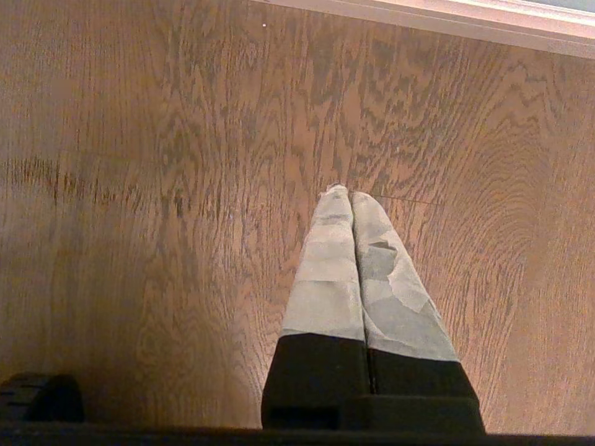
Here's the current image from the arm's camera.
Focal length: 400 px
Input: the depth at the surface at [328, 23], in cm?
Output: 49.4 cm
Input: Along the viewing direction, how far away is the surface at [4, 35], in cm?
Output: 49.8 cm
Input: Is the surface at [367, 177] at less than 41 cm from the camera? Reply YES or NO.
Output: NO
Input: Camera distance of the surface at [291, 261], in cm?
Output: 53.2 cm
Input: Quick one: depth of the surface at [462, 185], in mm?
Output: 520 mm
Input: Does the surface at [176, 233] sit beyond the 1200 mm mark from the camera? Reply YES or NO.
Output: NO
